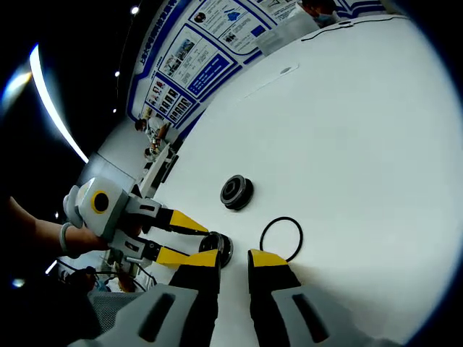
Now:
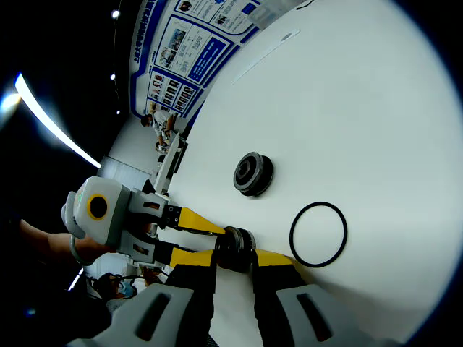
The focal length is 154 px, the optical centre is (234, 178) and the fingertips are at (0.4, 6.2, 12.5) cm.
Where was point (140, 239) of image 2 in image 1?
[132, 237]
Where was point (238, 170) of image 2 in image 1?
[225, 188]
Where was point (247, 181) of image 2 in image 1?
[231, 197]
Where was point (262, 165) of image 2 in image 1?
[244, 186]
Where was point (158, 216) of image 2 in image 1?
[152, 216]
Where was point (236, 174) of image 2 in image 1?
[223, 191]
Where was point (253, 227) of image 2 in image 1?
[232, 234]
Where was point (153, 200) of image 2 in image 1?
[149, 204]
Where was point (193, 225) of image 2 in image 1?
[184, 224]
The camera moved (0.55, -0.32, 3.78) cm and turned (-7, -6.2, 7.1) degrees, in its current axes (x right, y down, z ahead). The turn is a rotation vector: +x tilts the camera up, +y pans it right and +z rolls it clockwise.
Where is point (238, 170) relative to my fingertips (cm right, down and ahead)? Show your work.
In image 1: (225, 188)
Lens distortion: small
With the camera's turn undone = (225, 188) rotated by (7, 6.2, -7.1) degrees = (242, 169)
Disparity in x = 242 - 238 = 4 px, too small to triangulate
Depth by eye ≈ 15.7 cm
Right of the camera = (x - centre x) * depth / focal length = (238 - 234) * 15.7 / 154 = 0.4 cm
Down from the camera = (y - centre y) * depth / focal length = (170 - 178) * 15.7 / 154 = -0.8 cm
From the fingertips = (right, down, depth) - fingertips = (0.4, -0.8, 15.7) - (0.4, 6.2, 12.5) = (0.0, -7.0, 3.2) cm
Between the fingers? no
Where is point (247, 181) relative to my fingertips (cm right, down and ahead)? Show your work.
In image 1: (231, 197)
Lens distortion: small
With the camera's turn undone = (231, 197) rotated by (7, 6.2, -7.1) degrees = (249, 177)
Disparity in y = 177 - 181 = -4 px, too small to triangulate
Depth by eye ≈ 14.0 cm
Right of the camera = (x - centre x) * depth / focal length = (247 - 234) * 14.0 / 154 = 1.2 cm
Down from the camera = (y - centre y) * depth / focal length = (181 - 178) * 14.0 / 154 = 0.3 cm
From the fingertips = (right, down, depth) - fingertips = (1.2, 0.3, 14.0) - (0.4, 6.2, 12.5) = (0.8, -5.9, 1.5) cm
Between the fingers? no
